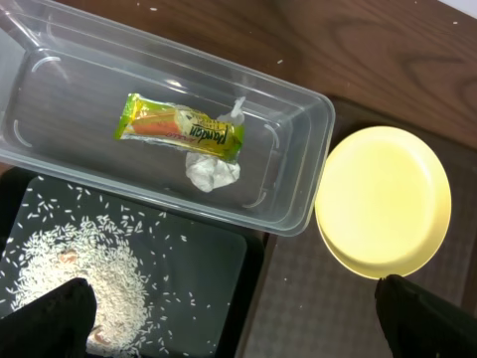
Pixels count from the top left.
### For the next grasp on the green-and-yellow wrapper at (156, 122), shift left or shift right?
Left

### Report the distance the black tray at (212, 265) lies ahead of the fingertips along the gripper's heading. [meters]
About 0.220 meters

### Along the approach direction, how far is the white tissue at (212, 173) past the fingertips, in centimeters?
About 24.1 centimeters

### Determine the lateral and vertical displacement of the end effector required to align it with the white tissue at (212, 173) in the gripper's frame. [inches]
0.9 inches left, then 2.9 inches down

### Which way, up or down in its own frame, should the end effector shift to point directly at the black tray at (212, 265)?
Down

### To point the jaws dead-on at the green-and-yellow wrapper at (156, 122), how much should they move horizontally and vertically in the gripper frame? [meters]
0.079 meters left, then 0.023 meters down

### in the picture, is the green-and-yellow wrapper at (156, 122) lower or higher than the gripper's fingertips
Higher

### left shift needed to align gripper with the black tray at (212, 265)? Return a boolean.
True

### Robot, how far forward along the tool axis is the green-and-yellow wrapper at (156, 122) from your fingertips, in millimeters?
About 258 millimeters

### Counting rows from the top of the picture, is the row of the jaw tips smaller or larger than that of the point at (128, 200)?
Larger

